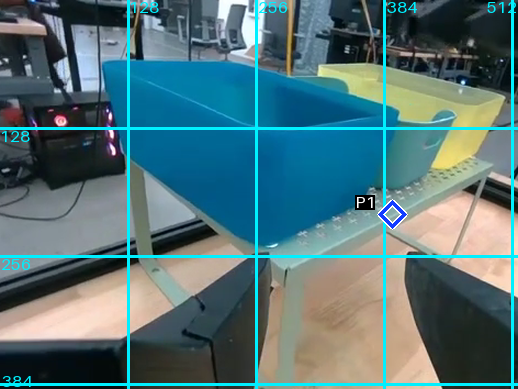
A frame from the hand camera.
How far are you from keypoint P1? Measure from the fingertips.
Approximately 15.5 centimeters.

